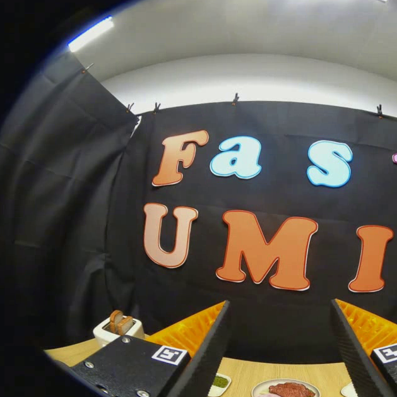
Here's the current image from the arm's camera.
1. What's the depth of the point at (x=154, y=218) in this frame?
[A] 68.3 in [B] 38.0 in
[B]
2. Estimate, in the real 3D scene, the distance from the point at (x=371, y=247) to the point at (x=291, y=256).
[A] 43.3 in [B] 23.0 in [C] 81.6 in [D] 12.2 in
[D]
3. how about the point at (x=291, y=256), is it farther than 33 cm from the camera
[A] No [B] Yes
[B]
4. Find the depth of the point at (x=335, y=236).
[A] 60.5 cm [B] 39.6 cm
[A]
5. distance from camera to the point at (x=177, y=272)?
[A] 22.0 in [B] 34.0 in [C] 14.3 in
[B]
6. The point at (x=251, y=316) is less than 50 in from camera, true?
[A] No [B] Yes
[B]
